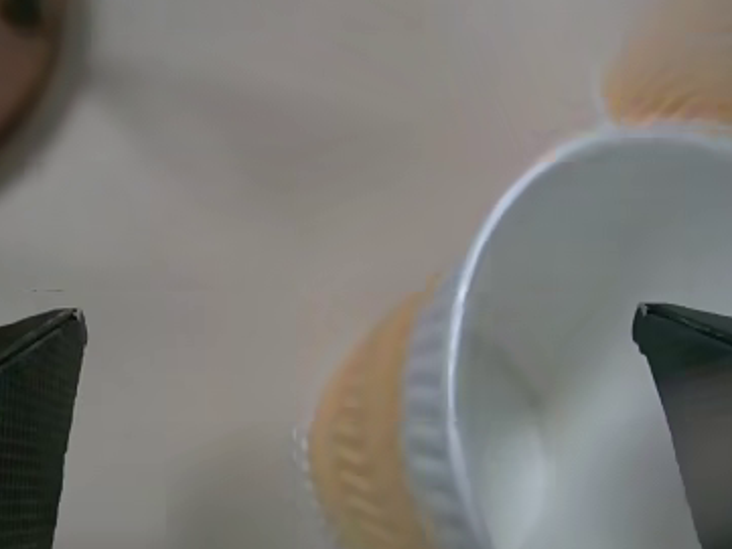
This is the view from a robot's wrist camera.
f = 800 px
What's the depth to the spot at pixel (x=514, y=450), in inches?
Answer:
7.0
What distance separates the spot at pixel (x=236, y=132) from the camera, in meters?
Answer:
0.179
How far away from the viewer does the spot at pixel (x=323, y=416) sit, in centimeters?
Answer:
16.2
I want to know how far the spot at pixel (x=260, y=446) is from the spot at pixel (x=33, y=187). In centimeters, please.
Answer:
7.0
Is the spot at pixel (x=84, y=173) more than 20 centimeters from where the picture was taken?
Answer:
No.
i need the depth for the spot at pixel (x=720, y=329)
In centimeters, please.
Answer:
9.2
